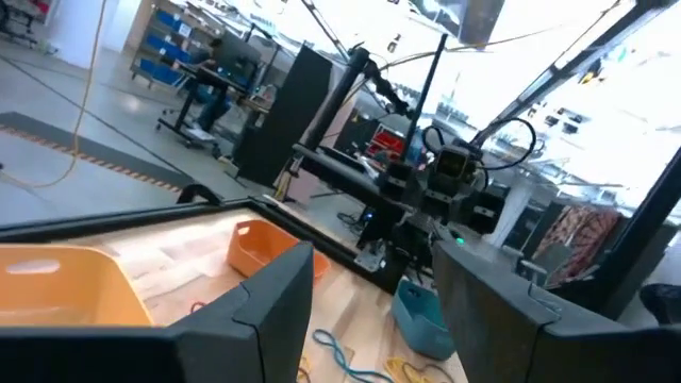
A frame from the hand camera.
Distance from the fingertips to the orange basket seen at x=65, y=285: 33.0cm.
